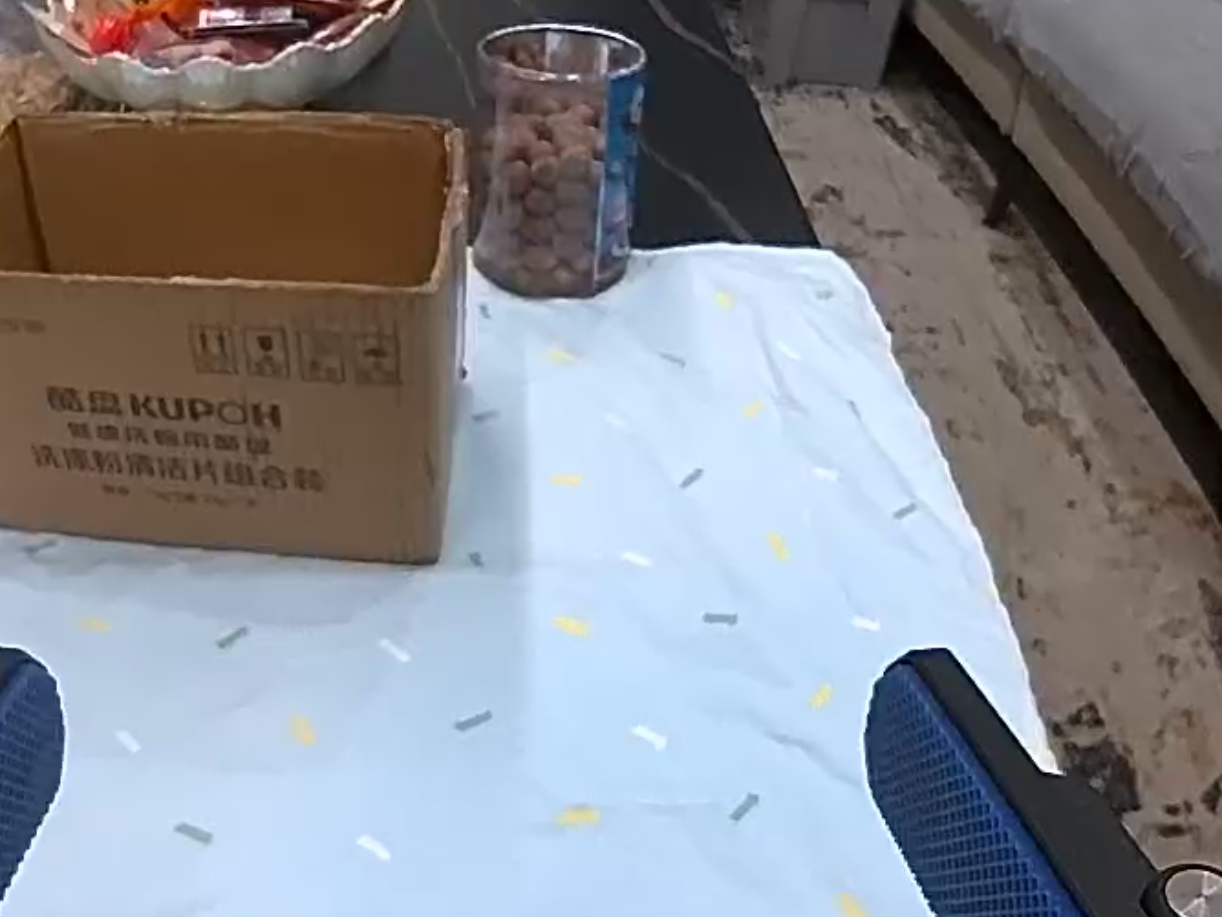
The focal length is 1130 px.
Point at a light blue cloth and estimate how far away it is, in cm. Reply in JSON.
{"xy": [544, 899], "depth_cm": 37.0}
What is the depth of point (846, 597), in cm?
48.2
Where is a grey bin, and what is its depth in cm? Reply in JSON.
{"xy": [818, 32], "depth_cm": 186.1}
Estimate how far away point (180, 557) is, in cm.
50.3
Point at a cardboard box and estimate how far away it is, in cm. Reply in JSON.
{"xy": [169, 328], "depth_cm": 42.7}
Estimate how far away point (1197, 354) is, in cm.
100.4
